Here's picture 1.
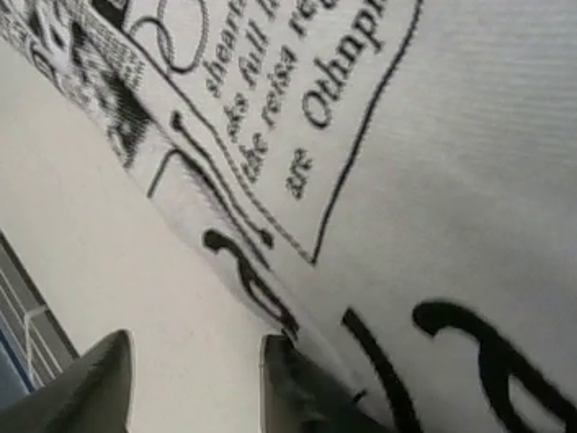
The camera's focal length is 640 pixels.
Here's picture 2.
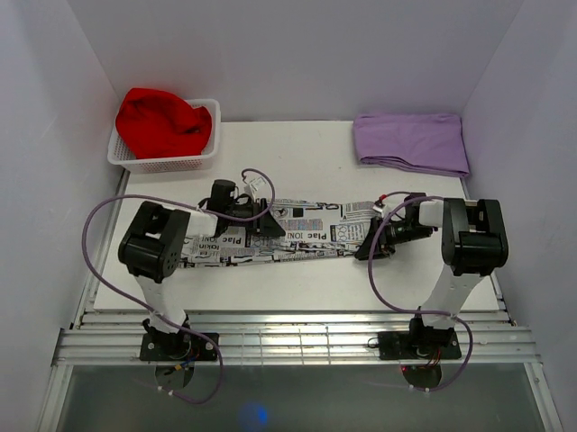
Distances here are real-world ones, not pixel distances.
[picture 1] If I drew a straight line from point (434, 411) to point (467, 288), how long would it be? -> 2.1 cm
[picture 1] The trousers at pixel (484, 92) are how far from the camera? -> 8.2 cm
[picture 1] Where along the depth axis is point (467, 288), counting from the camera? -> 8.9 cm
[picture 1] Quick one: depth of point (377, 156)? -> 9.7 cm
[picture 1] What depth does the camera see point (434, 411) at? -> 9.8 cm
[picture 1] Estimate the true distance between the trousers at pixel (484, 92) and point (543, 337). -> 3.1 cm
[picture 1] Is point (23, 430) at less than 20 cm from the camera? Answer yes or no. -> yes
